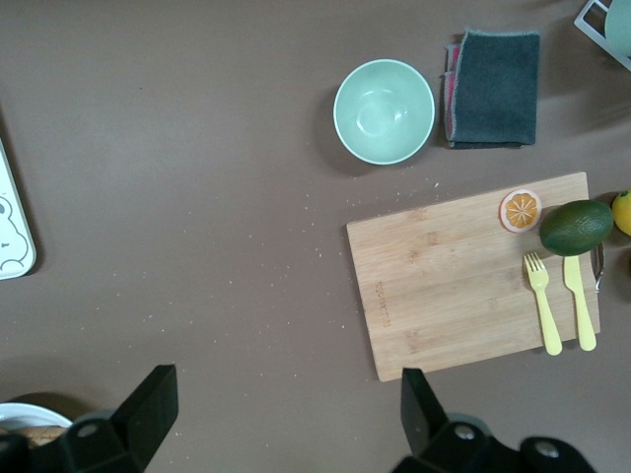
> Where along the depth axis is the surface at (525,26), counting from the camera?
48.4 centimetres.
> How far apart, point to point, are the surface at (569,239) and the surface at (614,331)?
21.1 centimetres.
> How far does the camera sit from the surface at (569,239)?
46.5 centimetres.
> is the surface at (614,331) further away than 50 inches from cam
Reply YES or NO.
NO.
